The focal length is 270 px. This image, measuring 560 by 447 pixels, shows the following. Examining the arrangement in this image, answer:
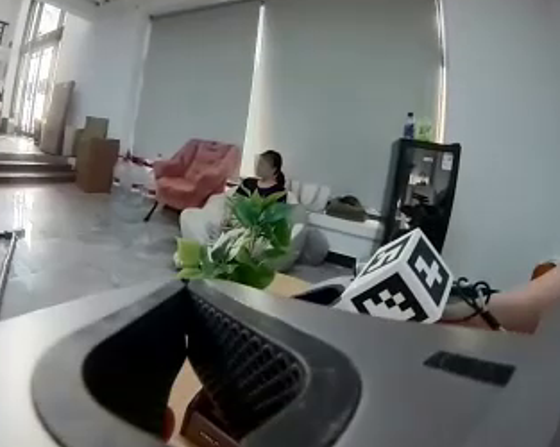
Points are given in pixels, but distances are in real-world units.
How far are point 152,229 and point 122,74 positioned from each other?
231.4 cm

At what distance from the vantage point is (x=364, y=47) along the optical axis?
88.01 inches

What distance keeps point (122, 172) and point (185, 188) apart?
1242mm

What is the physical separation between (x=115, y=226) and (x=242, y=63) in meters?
2.125

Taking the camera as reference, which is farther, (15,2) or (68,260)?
(15,2)

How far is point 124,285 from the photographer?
4.550ft

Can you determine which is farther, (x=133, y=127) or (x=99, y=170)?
(x=133, y=127)

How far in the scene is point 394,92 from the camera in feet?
7.433

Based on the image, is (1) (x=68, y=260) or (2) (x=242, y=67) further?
(2) (x=242, y=67)

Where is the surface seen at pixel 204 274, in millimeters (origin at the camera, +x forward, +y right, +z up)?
(583, -155, -114)

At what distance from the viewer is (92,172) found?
8.893ft

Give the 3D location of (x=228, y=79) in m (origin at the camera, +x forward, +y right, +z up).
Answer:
(2.633, -0.493, 1.546)

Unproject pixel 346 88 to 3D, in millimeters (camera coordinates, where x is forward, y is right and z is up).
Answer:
(2365, 665, 1183)

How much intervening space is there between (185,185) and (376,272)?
2256 mm

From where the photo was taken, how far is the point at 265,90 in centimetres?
255.9

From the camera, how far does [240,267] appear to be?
0.571 meters

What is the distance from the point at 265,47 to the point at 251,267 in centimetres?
265.0

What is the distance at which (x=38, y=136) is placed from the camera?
122.07 inches

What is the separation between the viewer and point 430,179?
1.727 metres

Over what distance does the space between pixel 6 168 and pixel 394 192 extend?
13.206 ft

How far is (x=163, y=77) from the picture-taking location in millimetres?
2849
